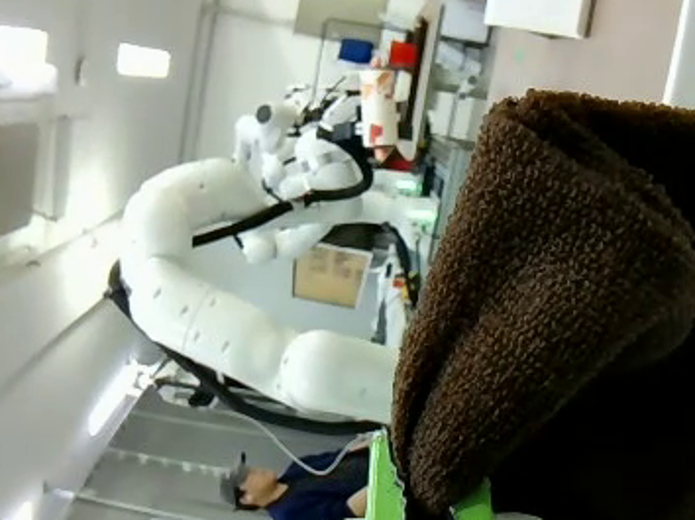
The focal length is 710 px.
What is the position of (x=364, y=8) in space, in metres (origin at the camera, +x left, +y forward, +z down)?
(-0.122, 5.946, -2.169)

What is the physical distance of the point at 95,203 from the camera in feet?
13.26

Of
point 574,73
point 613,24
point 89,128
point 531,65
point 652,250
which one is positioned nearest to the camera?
point 652,250

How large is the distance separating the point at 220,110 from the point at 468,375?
5990 millimetres

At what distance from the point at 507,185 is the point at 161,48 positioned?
16.547ft

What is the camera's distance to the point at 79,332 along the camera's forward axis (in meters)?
4.05

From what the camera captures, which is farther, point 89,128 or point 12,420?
point 89,128

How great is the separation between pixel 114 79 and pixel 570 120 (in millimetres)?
4320

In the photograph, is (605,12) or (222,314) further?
(222,314)

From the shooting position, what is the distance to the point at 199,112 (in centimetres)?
583.1

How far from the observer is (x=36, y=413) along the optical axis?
11.484ft

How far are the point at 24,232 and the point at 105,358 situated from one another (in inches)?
61.18

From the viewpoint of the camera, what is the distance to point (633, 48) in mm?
527

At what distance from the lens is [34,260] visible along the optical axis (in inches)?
131.50

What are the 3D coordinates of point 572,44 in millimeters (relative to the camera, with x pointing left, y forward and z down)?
(-232, 701, -227)

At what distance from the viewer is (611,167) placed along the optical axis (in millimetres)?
108

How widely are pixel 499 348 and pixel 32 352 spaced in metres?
3.71

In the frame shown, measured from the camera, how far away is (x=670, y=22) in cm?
45.3

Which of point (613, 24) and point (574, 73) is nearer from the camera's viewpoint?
point (613, 24)

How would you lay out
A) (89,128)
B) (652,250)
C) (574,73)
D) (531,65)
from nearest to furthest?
1. (652,250)
2. (574,73)
3. (531,65)
4. (89,128)

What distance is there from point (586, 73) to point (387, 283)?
2.60 meters

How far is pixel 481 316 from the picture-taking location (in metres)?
0.12

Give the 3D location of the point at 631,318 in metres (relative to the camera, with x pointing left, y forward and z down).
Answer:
(-0.043, 0.104, 0.009)
